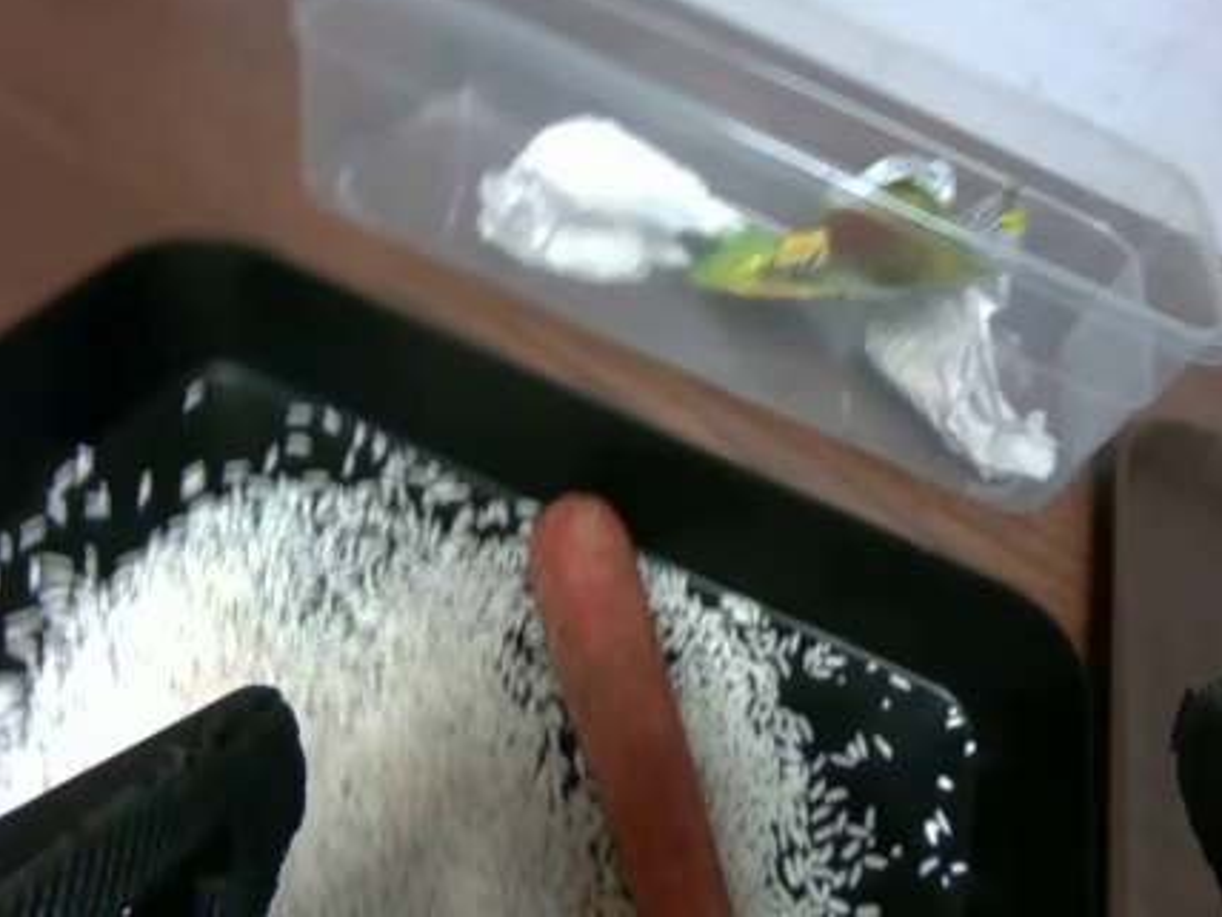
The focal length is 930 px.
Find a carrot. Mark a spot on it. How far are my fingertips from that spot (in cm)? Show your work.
Where the fingertips would meet: at (726, 733), depth ≈ 9.5 cm
Carrot: at (586, 561), depth ≈ 22.8 cm
Ahead = object depth - fingertip depth = 22.8 - 9.5 = 13.3 cm
Right of the fingertips ≈ -3.6 cm
Down from the fingertips ≈ 0.5 cm
Straight-line distance = sqrt(ahead^2 + right^2 + down^2) = sqrt(13.3^2 + (-3.6)^2 + 0.5^2) = 13.8 cm
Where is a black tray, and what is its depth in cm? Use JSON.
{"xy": [198, 312], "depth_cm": 25.5}
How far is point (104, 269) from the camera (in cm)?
22.7
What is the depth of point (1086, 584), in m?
0.322
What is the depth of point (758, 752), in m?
0.236
